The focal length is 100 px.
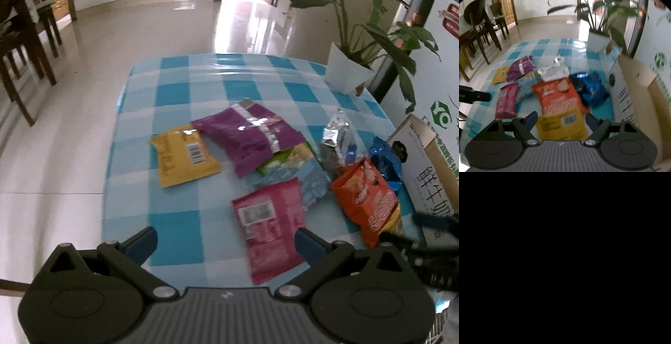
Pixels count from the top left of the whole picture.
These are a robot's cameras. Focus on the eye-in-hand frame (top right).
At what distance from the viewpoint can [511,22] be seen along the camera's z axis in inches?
95.86

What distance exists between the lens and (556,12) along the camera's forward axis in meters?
1.925

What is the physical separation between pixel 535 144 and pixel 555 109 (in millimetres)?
128

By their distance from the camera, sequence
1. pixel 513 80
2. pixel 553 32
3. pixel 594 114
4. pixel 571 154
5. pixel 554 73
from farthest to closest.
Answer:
pixel 553 32
pixel 513 80
pixel 554 73
pixel 594 114
pixel 571 154

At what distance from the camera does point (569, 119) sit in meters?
0.165

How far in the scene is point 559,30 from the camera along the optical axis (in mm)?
1413

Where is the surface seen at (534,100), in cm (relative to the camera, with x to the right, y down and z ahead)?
(-6.7, 2.4, 23.1)

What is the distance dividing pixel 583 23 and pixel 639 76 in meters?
2.091

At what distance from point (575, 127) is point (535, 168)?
13.8cm

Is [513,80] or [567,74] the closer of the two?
[567,74]

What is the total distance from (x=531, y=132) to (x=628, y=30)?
1.836ft

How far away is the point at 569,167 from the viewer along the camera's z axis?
1.38 inches

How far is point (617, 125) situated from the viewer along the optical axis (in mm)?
75

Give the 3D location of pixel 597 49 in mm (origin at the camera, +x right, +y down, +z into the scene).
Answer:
(136, -162, 344)

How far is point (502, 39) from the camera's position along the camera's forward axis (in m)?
1.413

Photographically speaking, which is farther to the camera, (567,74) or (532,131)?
(567,74)

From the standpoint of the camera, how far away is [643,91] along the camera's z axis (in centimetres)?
24.6
